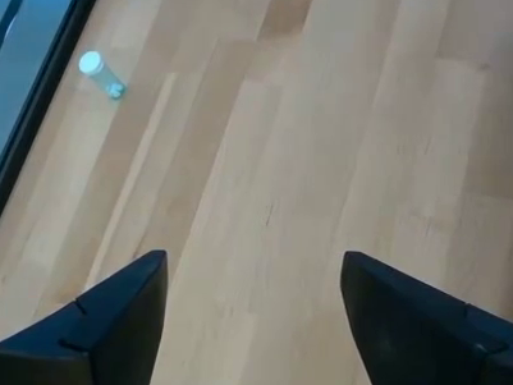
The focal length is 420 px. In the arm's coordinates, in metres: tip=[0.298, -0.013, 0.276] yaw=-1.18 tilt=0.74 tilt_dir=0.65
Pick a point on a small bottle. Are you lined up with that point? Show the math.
Small bottle: pixel (94, 68)
Spot straight below the gripper: (303, 336)
Error right in the image ≈ -0.198 m
Error up in the image ≈ 0.275 m
Image right, in the arm's axes = (cos(yaw), sin(yaw)) = (cos(-1.18), sin(-1.18)) = (0.381, -0.925)
Image up, in the arm's axes = (-sin(yaw), cos(yaw)) = (0.925, 0.381)
Move = error right * image right + error up * image up = -0.198 * (0.381, -0.925) + 0.275 * (0.925, 0.381) = (0.179, 0.288) m
New position = tip + move = (0.298, -0.013) + (0.179, 0.288) = (0.477, 0.275) m
Length of the move = sqrt(0.179^2 + 0.288^2) = 0.339 m
Lined up (within 0.02 m)? 0.339 >= 0.02, so no
